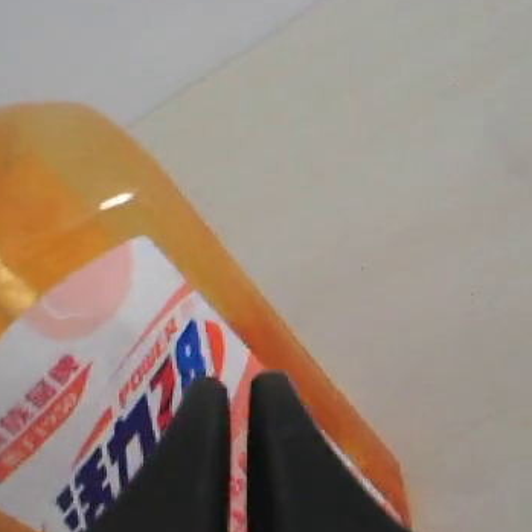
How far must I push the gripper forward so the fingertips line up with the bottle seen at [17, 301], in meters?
0.029 m.

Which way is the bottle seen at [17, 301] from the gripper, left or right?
Left.

